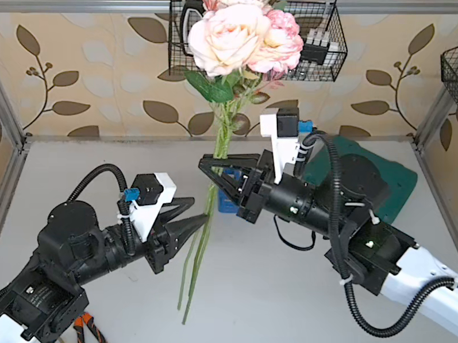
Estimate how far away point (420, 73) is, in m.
1.091
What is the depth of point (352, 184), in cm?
47.7
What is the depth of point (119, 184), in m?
0.527
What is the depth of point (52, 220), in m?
0.490
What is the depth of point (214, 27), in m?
0.435
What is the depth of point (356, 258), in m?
0.509
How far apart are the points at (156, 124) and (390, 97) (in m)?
0.649
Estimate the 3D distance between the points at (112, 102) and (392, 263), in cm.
86.1
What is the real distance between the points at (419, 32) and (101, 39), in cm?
76.1
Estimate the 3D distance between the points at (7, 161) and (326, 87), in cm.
92.7
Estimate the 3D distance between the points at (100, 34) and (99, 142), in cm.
32.6
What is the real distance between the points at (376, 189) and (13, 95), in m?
1.004
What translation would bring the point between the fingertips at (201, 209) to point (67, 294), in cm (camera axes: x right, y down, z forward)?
-16.3, 9.3, -11.9
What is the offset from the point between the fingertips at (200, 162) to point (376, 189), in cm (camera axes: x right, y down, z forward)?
19.6, 3.5, -11.0
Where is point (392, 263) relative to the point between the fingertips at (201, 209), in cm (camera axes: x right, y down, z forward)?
22.4, 5.5, -12.4
